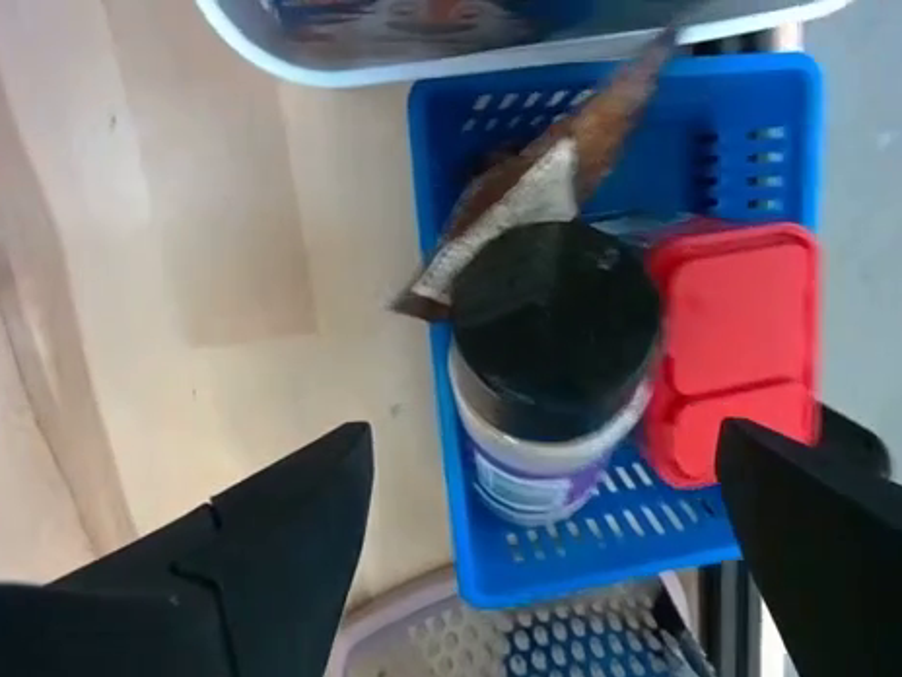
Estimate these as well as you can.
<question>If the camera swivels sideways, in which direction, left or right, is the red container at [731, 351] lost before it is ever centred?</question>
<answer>Left</answer>
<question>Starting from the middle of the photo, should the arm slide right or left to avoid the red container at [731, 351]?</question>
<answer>Left</answer>
